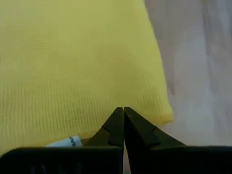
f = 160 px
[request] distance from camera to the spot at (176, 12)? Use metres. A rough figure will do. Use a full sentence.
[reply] The distance from the camera to the spot at (176, 12) is 0.19 m.
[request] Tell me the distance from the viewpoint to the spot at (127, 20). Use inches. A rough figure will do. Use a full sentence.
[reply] The estimated depth of the spot at (127, 20) from the camera is 6 in.
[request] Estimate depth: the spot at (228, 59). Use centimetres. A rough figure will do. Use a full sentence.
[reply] The depth of the spot at (228, 59) is 21 cm.
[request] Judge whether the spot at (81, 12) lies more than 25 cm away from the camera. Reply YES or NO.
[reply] NO
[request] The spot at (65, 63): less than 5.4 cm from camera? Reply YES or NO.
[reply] NO
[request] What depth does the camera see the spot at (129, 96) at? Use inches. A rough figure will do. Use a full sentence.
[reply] The spot at (129, 96) is at a depth of 5 in.
